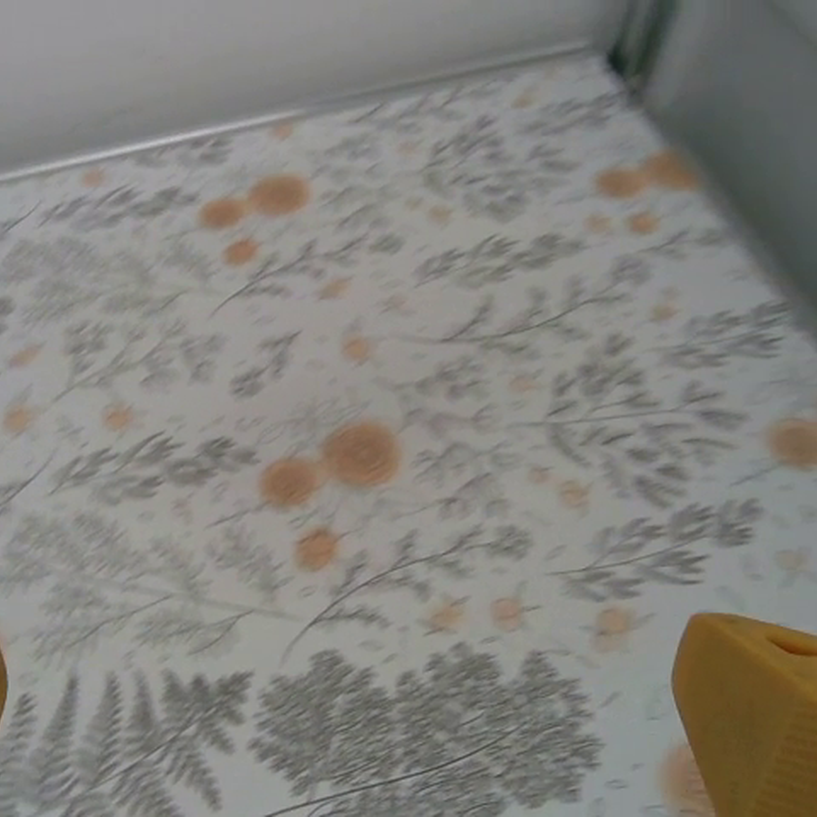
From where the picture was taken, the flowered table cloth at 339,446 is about 355 millimeters away.
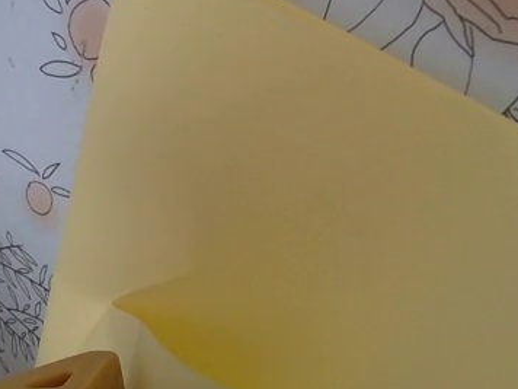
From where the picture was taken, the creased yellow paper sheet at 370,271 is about 85 millimeters away.
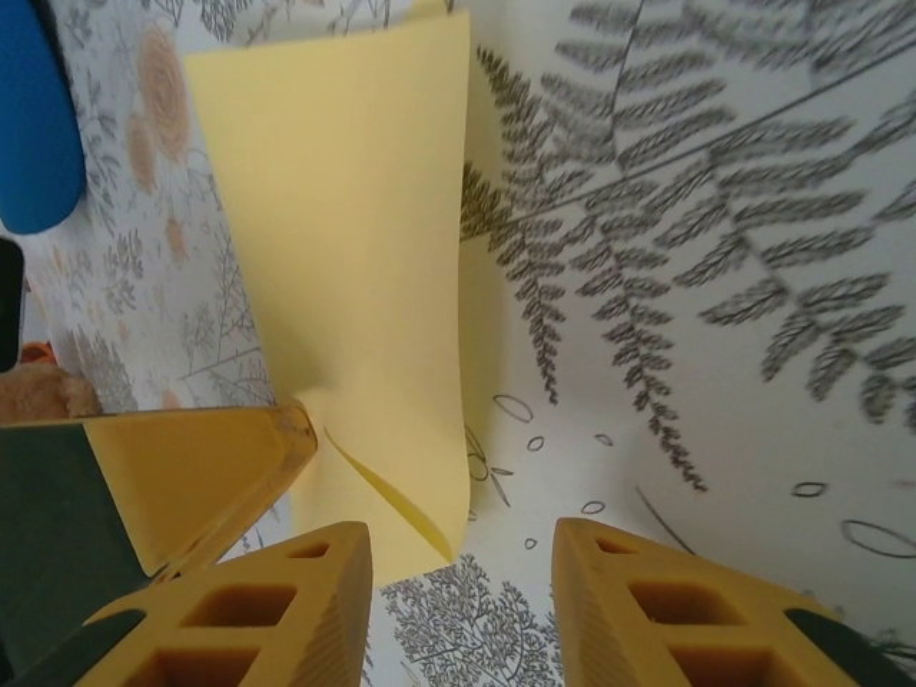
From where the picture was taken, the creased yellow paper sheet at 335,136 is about 121 millimeters away.
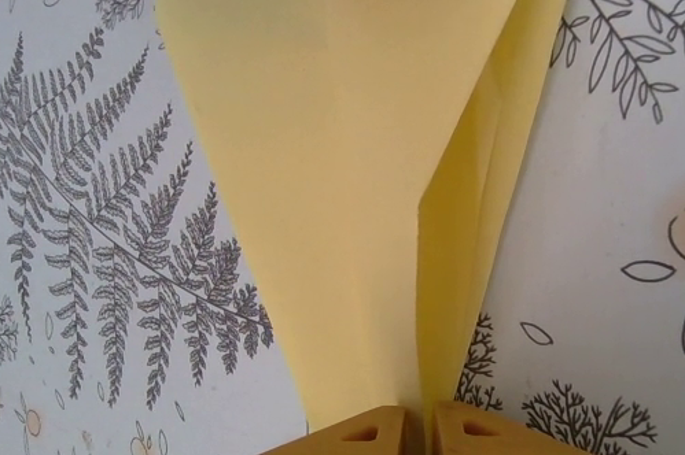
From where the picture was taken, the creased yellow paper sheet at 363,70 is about 99 millimeters away.
